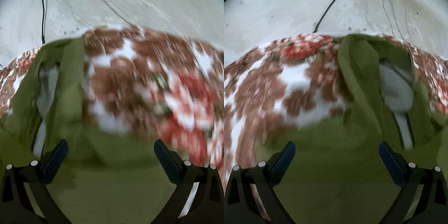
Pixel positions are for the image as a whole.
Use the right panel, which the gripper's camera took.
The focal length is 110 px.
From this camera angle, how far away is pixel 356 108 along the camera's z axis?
0.657 ft

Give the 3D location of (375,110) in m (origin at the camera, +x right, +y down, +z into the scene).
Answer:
(0.081, -0.004, 0.206)

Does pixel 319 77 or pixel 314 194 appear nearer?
pixel 314 194

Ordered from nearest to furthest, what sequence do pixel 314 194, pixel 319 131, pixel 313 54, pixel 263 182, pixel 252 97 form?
pixel 263 182, pixel 314 194, pixel 319 131, pixel 252 97, pixel 313 54

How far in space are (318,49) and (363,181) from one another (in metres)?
0.37

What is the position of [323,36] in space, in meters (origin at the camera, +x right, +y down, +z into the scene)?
(-0.046, -0.284, 0.324)

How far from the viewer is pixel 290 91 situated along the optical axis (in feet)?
0.81

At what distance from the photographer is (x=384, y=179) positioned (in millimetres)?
151

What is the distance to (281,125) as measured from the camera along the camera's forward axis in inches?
8.20

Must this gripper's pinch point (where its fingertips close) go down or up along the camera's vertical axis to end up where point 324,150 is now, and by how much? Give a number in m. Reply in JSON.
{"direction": "down", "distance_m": 0.030}

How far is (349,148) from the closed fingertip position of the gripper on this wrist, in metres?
0.06

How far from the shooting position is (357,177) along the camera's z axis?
15.5cm

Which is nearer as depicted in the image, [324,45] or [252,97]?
[252,97]

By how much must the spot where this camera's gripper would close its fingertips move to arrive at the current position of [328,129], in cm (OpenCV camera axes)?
(-1.6, -0.3, 6.9)

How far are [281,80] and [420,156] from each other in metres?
0.41

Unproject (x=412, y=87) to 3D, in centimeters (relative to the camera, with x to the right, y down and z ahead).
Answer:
(20.6, -6.6, 22.6)

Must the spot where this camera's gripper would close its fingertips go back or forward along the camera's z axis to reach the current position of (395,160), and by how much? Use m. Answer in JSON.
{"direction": "back", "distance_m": 0.057}

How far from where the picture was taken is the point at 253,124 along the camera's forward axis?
0.20 meters

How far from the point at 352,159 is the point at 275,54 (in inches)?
15.46

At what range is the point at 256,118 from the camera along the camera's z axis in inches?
8.07

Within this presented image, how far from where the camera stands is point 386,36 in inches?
13.01

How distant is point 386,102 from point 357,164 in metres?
0.16

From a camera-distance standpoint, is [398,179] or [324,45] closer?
[398,179]

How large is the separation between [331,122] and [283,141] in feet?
0.34

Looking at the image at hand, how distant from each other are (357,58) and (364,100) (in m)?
0.12

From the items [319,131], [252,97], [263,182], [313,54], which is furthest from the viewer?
[313,54]

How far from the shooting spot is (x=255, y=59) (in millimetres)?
281
